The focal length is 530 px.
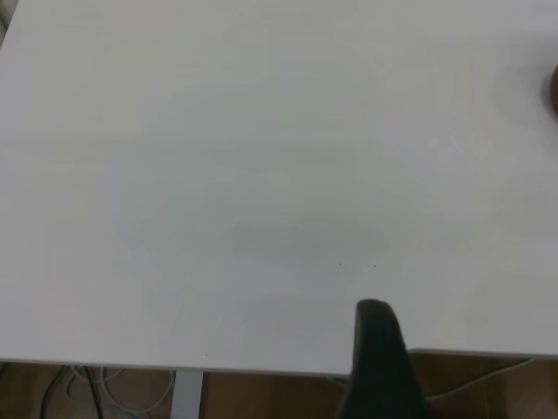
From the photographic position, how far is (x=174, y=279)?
483 mm

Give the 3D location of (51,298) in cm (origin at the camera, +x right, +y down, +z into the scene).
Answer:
(-20.7, 7.3, 47.7)

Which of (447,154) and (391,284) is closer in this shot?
(391,284)

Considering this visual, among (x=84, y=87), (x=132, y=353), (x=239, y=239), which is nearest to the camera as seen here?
(x=132, y=353)

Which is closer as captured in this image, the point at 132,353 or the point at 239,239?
the point at 132,353

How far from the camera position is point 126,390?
1317 millimetres

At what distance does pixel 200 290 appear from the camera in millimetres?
479

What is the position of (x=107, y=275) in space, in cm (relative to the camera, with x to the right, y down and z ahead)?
(-16.0, 5.4, 48.6)

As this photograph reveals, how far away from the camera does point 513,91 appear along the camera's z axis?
1.872 feet

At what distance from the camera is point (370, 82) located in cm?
57.8

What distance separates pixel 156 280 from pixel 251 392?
2.785ft

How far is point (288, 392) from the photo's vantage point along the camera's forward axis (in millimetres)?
1251

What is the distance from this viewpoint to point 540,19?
2.016ft

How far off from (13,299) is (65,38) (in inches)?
11.96

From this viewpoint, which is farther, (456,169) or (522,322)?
(456,169)

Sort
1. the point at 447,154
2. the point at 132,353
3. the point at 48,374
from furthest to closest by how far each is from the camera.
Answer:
the point at 48,374 > the point at 447,154 > the point at 132,353

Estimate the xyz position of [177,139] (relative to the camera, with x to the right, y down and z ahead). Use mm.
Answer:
(-110, -79, 549)

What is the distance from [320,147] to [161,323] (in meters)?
0.231

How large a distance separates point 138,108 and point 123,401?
0.960 metres

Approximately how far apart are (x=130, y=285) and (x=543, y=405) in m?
1.118

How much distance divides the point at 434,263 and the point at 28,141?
419 millimetres

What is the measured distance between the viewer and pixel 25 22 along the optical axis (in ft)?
2.033

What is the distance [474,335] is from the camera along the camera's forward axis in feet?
1.502
